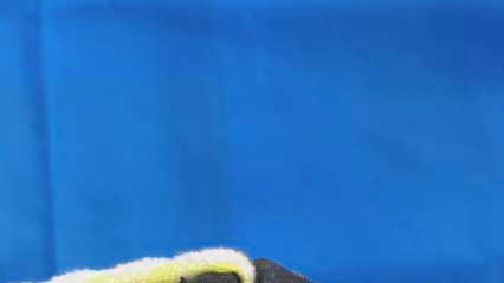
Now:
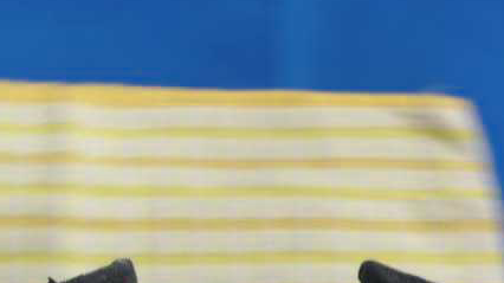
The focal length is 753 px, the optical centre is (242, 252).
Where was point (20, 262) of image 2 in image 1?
out of view
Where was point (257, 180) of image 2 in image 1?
out of view
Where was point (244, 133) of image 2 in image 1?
out of view
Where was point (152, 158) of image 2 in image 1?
out of view
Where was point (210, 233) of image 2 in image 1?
out of view
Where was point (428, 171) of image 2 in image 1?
out of view
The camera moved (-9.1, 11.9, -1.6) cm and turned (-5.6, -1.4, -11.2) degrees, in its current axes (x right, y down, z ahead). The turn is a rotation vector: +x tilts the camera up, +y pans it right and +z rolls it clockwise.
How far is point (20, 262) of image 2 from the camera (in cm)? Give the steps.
In image 1: out of view, so can't triangulate
Estimated depth ~ 27.6 cm
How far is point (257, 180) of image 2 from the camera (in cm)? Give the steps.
In image 1: out of view, so can't triangulate
Estimated depth ~ 29.5 cm
